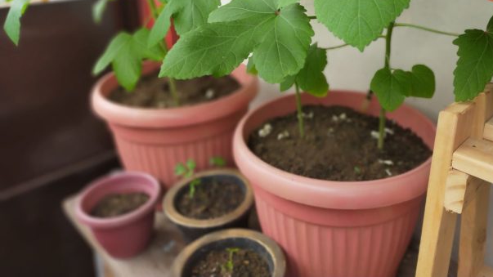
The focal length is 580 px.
Judging from the image, the rim of pot at [329, 188] is about 26.9 cm long.
Edge to edge, the pink plastic pot at [336, 205] spans 28.7 cm.
Measured end to end, the small brown pot at [231, 242] is approximately 15.9 cm.
Depth-wise, of the rim of pot at [329, 188] and the small brown pot at [231, 242], the nearer is the rim of pot.
